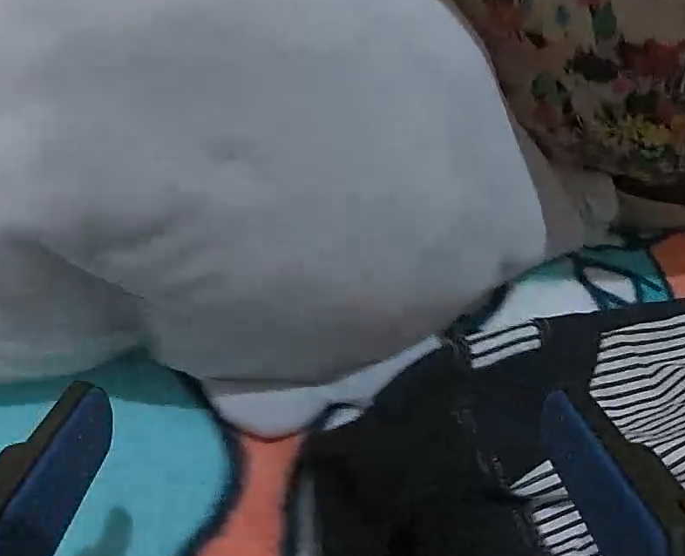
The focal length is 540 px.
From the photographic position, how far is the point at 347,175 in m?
0.167

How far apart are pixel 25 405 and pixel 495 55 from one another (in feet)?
0.883

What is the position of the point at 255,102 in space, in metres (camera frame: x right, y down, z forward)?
(-0.025, -0.051, 0.149)

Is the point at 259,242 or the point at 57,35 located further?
the point at 259,242

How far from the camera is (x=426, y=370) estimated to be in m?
0.223

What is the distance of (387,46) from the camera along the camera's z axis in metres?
0.162

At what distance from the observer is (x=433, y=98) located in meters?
0.176

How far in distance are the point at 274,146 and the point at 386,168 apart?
39 mm

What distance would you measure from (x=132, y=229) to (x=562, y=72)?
0.186m

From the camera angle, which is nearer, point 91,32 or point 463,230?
point 91,32

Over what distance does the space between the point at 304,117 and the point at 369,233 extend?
46 millimetres

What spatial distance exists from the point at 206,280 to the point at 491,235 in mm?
123

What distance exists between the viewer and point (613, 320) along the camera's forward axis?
25.9cm

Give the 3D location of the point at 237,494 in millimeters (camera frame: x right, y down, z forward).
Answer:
(-43, 90, 207)

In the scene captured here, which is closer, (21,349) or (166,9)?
(166,9)

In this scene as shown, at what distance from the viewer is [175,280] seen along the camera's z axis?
0.167 meters

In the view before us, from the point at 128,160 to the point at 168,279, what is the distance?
0.042 meters

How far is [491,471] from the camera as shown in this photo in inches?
7.95

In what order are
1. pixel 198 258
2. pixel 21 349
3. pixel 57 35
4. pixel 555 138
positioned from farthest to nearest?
pixel 555 138 → pixel 21 349 → pixel 198 258 → pixel 57 35

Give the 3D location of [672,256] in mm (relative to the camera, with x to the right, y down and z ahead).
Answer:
(228, -10, 320)

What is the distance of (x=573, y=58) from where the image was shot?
7.90 inches

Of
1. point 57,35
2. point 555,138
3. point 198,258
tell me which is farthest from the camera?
point 555,138

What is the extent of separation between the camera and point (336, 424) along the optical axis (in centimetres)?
23.6
